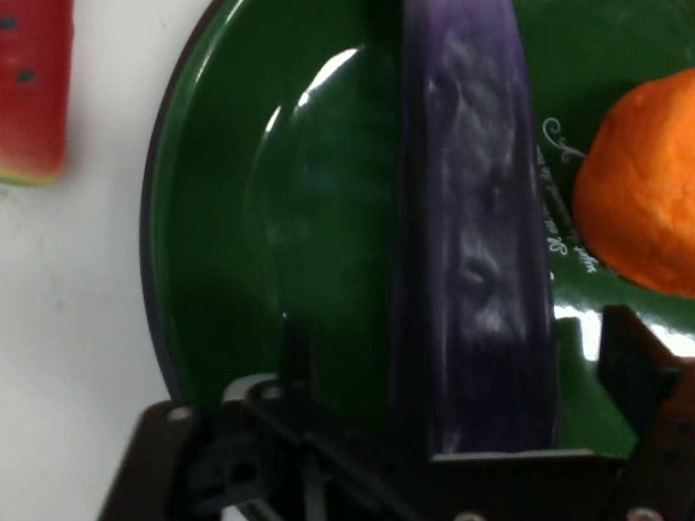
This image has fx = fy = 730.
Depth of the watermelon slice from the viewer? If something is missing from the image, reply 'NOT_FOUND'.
Roughly 213 mm.
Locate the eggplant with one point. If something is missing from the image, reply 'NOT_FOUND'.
column 474, row 208
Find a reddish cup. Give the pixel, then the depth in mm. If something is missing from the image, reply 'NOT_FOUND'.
NOT_FOUND
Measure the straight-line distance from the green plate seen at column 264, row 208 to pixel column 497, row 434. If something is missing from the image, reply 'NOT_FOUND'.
Roughly 92 mm.
